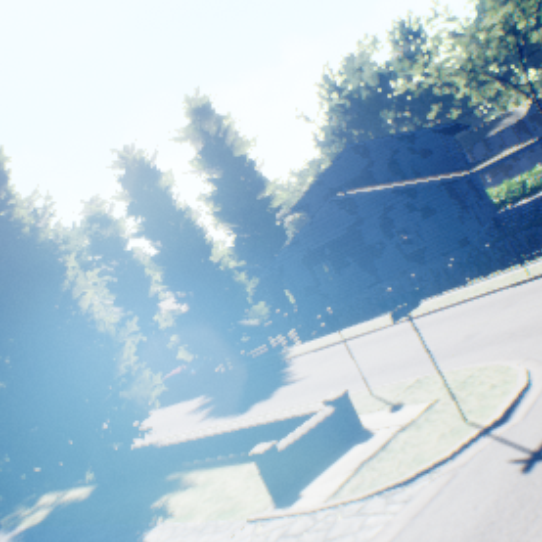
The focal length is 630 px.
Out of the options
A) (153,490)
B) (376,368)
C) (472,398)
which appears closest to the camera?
(472,398)

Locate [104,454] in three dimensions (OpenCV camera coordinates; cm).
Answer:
(-595, 653, 2154)

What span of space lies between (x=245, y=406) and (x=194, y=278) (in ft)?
52.2

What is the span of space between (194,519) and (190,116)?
5685cm

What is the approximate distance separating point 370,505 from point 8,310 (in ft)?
46.6

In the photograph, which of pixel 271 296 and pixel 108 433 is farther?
pixel 271 296

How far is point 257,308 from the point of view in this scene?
39783mm

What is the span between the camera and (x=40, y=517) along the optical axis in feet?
68.1

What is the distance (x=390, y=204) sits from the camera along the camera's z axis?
36.8 m

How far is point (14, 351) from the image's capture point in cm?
1891

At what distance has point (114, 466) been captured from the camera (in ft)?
71.7

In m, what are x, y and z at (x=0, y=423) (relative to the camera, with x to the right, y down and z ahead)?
(-8.73, 4.97, 18.99)

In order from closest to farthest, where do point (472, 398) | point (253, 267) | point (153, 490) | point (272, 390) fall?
point (472, 398)
point (153, 490)
point (272, 390)
point (253, 267)

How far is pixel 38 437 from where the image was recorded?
18712 millimetres

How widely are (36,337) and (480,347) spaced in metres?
13.1

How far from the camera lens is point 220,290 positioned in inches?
1527

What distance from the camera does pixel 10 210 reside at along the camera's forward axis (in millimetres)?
21610

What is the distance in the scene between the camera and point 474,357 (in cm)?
1678

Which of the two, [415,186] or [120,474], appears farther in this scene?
[415,186]

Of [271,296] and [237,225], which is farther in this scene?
[237,225]

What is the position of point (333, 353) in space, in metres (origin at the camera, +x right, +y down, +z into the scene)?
(2.35, 3.45, 27.59)

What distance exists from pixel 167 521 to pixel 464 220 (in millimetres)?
28919

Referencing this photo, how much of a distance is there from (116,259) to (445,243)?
4107cm
